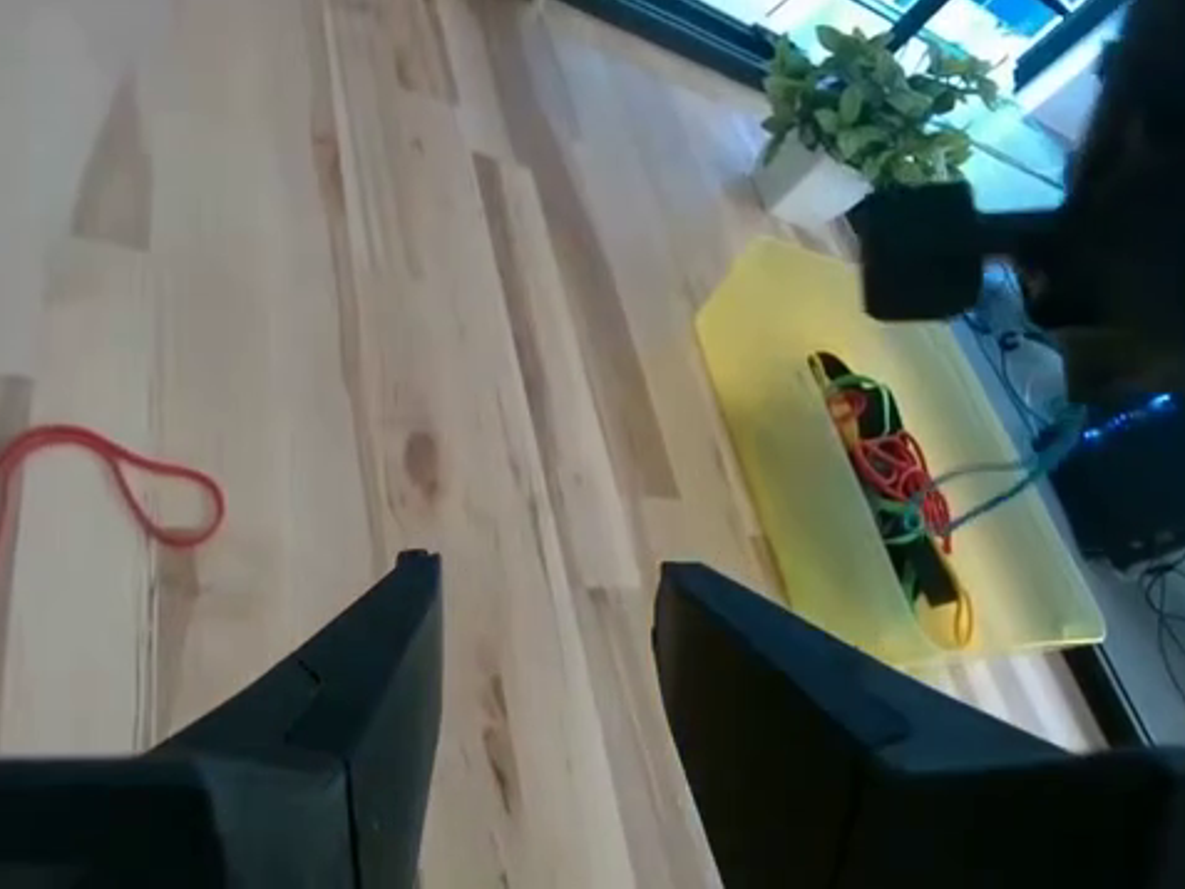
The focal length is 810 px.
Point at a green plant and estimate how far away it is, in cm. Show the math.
Location: (855, 108)
Opposite edges: (863, 174), (889, 50)
Span in pixels = sqrt((889 - 863)**2 + (174 - 50)**2) = 127 px
True span ~ 8.3 cm
Depth = focal length * true span / span in pixels = 810 * 8.3 / 127 = 52.9 cm
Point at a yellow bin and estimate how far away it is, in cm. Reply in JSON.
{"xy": [833, 550], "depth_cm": 41.0}
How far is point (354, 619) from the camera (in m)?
0.08
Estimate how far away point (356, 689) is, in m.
0.07
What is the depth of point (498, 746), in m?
0.31
